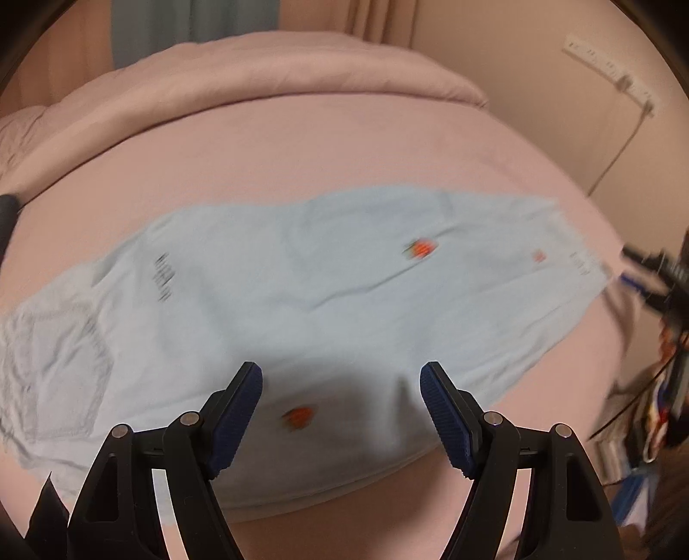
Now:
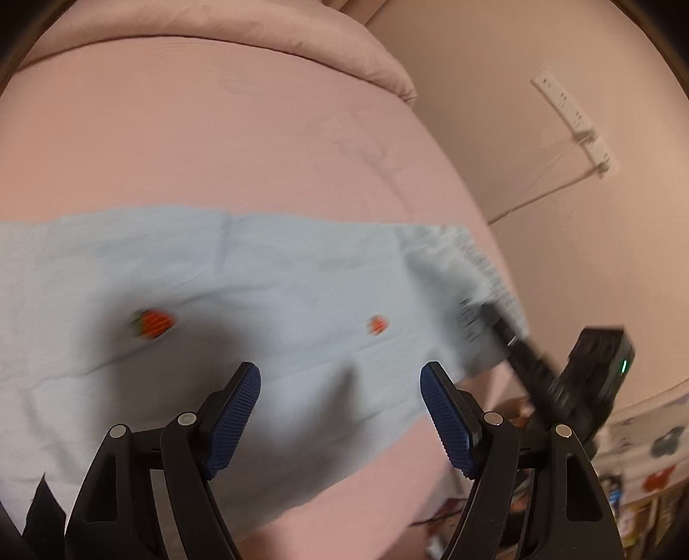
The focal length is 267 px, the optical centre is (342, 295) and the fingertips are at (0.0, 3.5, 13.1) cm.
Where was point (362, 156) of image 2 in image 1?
[480, 158]
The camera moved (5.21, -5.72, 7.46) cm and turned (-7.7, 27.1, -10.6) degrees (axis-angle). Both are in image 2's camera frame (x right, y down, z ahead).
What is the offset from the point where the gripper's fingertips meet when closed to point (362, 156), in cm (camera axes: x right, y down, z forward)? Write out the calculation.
Match in image 1: (480, 158)
Lens distortion: too large to triangulate
Depth by eye ≈ 24.4 cm
Right of the camera ≈ 2.1 cm
Down from the camera ≈ -14.1 cm
From the fingertips = (right, down, depth) - fingertips = (2.1, -14.1, 24.4) - (0.0, 3.5, 13.1) = (2.1, -17.6, 11.3) cm
Between the fingers? no
